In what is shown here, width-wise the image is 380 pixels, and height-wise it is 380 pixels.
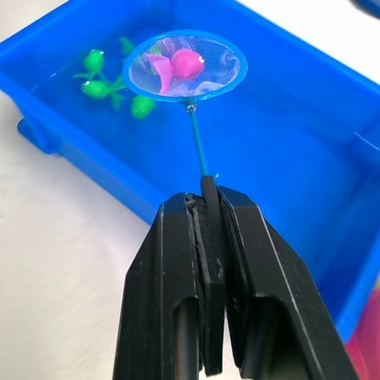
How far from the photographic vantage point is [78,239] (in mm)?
252

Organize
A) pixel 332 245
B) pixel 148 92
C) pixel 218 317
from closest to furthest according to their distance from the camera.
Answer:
pixel 218 317, pixel 148 92, pixel 332 245

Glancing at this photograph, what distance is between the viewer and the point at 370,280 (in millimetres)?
190

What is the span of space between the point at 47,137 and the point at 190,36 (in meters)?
0.149

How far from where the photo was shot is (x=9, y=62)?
9.03 inches

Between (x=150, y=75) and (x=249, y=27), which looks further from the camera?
(x=249, y=27)

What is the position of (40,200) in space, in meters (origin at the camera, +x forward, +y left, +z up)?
(0.261, 0.128, -0.009)

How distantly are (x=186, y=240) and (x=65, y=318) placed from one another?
8.01 inches

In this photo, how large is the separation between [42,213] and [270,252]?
0.239m

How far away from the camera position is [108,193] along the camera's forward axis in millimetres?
270

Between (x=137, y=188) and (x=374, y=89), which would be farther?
(x=374, y=89)

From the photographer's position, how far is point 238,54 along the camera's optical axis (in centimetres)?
20.0

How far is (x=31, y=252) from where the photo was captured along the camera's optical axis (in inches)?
9.54

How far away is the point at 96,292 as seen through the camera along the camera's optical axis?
237mm

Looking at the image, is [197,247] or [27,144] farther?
[27,144]

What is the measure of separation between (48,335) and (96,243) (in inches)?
2.91

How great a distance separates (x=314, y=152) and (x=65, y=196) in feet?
0.777

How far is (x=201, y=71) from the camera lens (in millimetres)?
190

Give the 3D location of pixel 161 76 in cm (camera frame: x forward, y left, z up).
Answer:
(19.2, 1.8, 7.1)

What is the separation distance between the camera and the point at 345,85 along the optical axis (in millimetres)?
287

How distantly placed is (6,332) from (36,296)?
0.098ft

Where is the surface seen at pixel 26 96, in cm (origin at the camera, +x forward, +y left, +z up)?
(21.1, 11.5, 6.6)

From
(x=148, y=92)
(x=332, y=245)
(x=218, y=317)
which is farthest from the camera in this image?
(x=332, y=245)
